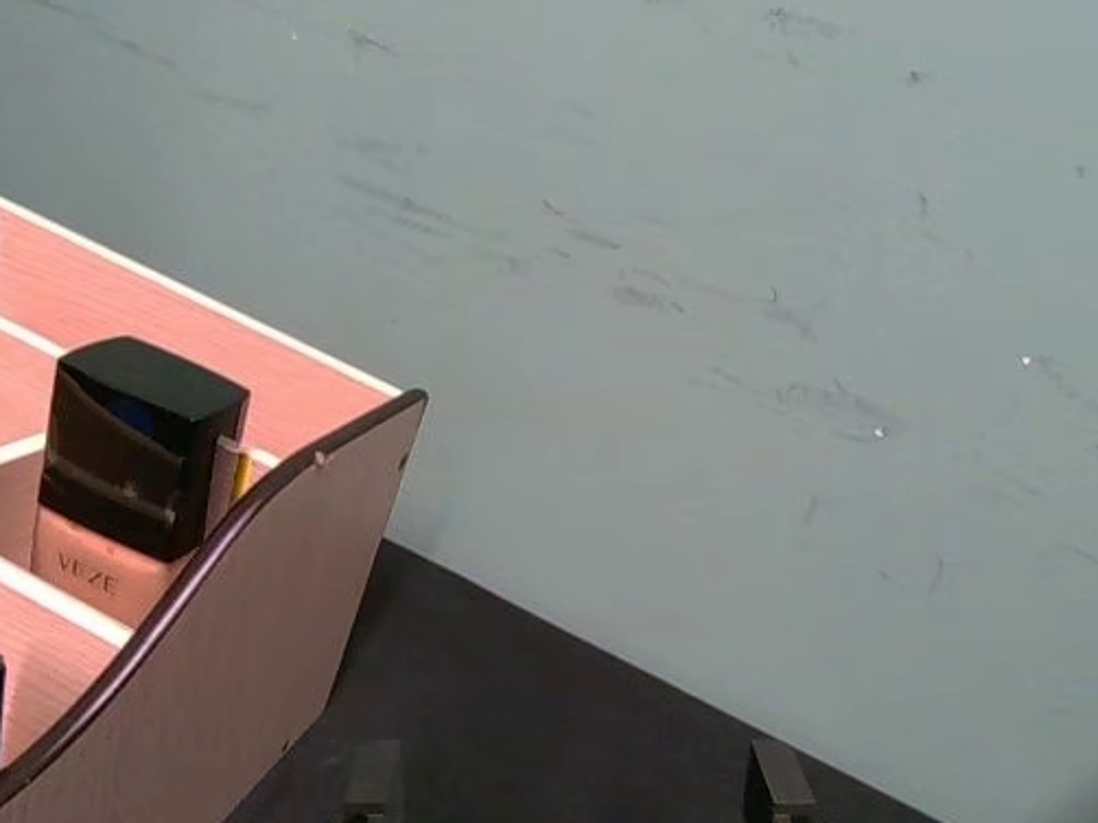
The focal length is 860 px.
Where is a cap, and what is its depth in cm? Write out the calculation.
Location: (138, 471)
Edges: (122, 544), (159, 348)
Apparent span = sqrt((159 - 122)^2 + (544 - 348)^2) = 199 px
Actual span: about 4.8 cm
Depth = focal length * actual span / apparent span = 860 * 4.8 / 199 = 20.7 cm
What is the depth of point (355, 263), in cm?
42.1
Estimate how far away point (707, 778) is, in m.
0.37
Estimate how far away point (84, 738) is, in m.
0.17
